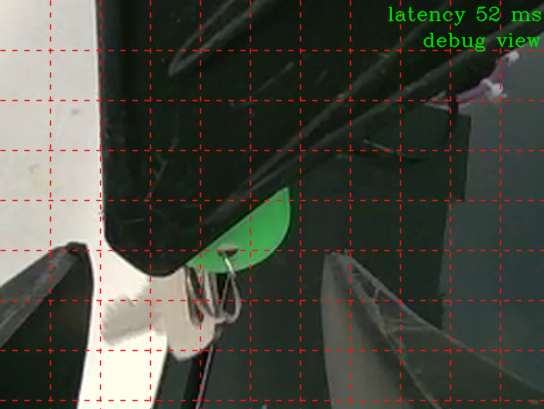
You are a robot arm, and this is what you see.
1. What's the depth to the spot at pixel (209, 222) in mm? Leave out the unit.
125
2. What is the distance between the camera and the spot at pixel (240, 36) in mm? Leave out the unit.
109
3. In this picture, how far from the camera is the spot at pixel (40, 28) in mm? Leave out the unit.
519
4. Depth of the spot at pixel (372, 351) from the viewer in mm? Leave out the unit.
97
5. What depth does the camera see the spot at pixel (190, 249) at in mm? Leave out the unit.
127
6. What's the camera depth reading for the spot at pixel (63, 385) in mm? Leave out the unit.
127
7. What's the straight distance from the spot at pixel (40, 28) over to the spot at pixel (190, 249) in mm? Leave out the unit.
433
